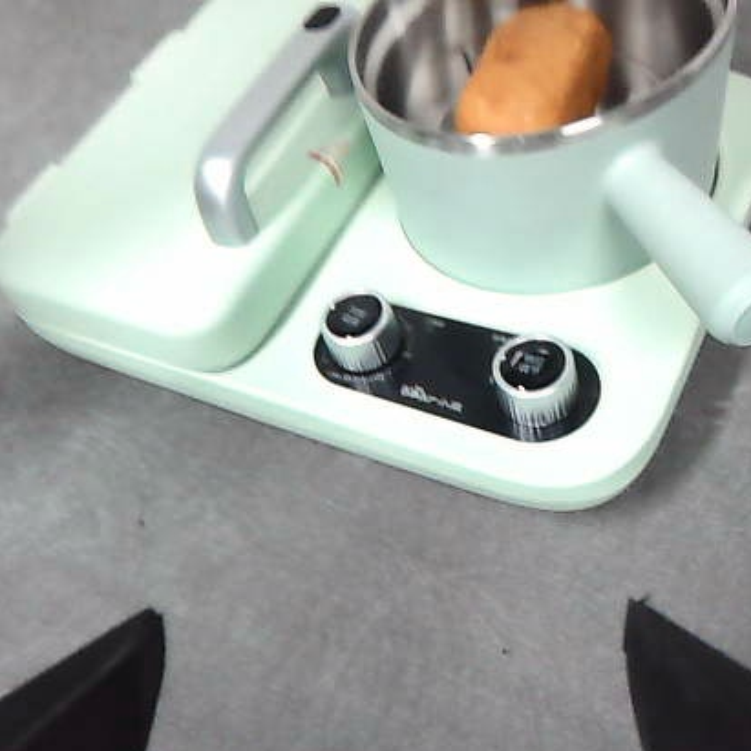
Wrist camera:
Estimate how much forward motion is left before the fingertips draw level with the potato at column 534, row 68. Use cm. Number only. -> 25.2
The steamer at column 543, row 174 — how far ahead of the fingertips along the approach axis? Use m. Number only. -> 0.221
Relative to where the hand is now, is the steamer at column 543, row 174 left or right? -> right
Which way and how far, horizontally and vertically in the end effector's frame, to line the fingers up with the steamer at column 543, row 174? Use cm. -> right by 5.6; up by 5.2
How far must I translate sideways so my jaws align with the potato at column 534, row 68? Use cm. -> right by 5.5
